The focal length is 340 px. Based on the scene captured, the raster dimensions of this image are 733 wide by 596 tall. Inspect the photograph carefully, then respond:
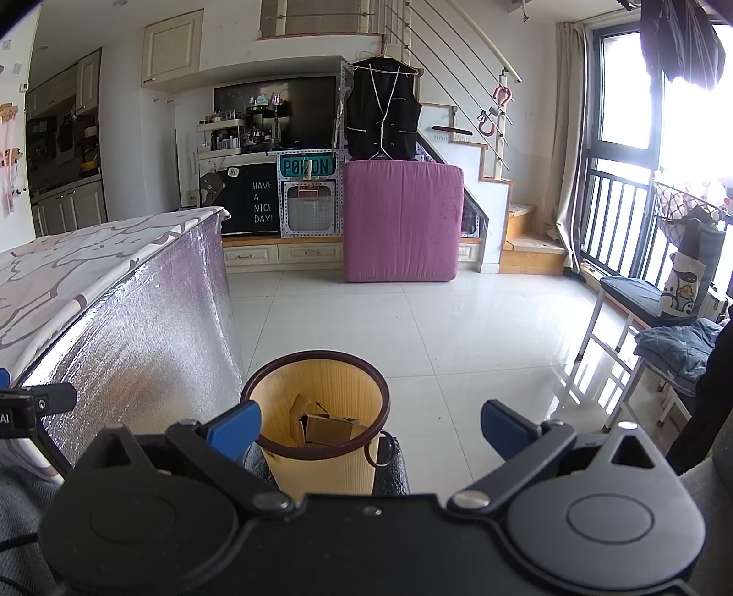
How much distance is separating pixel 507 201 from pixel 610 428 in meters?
1.684

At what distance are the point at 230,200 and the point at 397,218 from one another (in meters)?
1.170

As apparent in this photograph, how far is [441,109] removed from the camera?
1847 millimetres

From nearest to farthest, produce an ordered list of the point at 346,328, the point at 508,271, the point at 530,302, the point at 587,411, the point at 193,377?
the point at 193,377 < the point at 587,411 < the point at 346,328 < the point at 530,302 < the point at 508,271

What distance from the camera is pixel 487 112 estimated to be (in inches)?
73.69

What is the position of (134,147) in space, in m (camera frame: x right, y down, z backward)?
(-1.699, -1.209, -1.737)

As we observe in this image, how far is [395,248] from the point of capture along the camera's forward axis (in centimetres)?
207.4

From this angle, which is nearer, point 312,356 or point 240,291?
point 312,356

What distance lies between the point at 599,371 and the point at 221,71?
287.2 cm

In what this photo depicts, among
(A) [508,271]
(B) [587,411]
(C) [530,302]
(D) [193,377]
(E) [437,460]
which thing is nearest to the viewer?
(D) [193,377]

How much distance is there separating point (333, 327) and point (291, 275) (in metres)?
0.743

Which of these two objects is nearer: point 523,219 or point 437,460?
point 437,460

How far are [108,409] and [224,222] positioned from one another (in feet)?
7.117

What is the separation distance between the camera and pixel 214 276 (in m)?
0.686

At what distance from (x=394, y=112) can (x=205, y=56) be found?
131.0 cm

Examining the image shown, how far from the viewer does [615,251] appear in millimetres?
2083

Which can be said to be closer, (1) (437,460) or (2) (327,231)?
(1) (437,460)

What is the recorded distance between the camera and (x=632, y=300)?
3.728ft

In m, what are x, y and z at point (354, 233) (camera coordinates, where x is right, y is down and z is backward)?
(-0.125, -0.513, -2.005)

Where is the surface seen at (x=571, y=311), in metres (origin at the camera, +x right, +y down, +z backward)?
(1.263, -0.046, -1.950)

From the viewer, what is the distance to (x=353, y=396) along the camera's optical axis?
2.170 feet

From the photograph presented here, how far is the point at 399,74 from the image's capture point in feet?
5.518

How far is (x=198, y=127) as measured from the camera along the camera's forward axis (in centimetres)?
186.0
